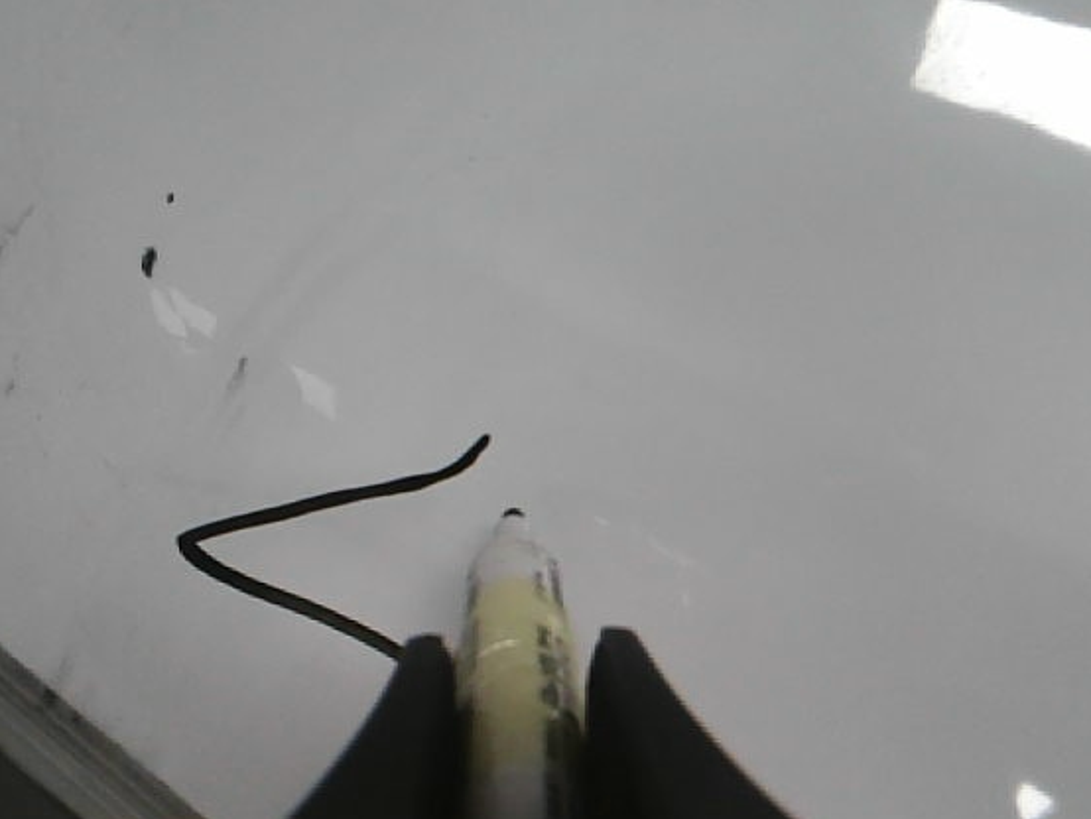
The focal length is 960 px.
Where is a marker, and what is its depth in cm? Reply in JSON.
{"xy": [516, 668], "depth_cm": 10.6}
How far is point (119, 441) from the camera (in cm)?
23.6
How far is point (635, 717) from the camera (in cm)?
9.1
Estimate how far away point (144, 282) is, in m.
0.237
